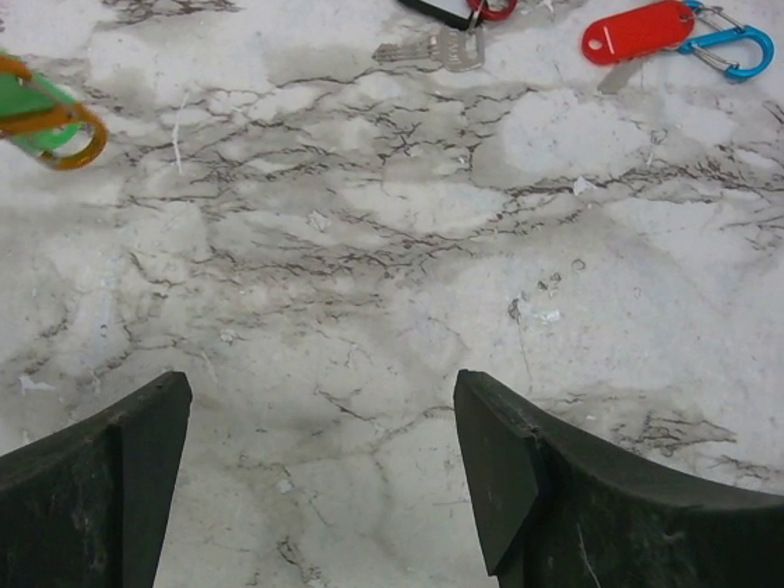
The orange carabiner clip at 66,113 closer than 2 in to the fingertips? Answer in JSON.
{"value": false}
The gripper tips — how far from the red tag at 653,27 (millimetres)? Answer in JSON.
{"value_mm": 234}
